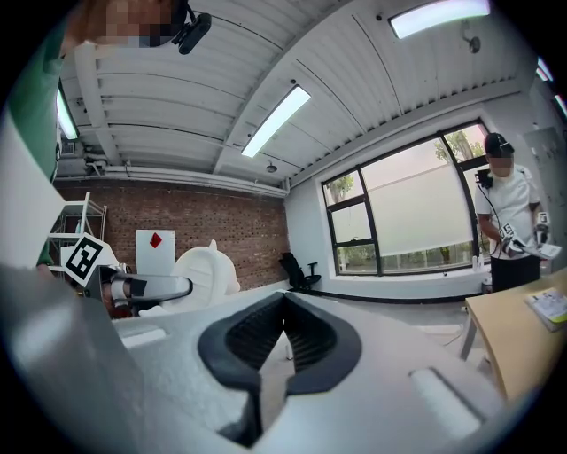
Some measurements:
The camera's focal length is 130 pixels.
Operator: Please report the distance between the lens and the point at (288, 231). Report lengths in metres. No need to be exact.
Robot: About 3.4 meters.
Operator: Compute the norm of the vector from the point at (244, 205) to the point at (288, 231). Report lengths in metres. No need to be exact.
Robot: About 1.3 meters.
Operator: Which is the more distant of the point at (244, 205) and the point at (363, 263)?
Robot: The point at (244, 205).
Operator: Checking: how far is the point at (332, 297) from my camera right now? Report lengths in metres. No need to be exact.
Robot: About 2.4 meters.
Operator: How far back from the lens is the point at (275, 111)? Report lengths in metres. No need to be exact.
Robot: About 1.1 meters.
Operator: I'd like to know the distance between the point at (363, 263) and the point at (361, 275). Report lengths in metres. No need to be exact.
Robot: About 0.2 meters.
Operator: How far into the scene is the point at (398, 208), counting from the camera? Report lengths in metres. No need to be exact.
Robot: About 1.9 meters.
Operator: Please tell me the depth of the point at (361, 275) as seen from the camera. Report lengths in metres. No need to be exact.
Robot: About 2.3 meters.
